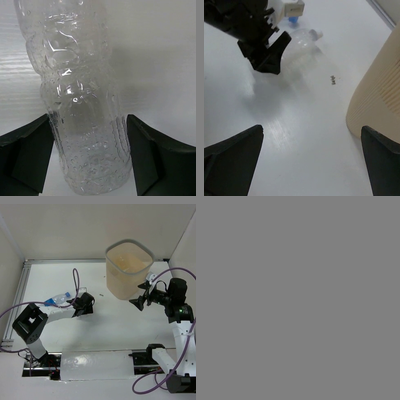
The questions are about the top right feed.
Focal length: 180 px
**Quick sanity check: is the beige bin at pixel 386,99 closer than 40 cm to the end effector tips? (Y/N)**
Y

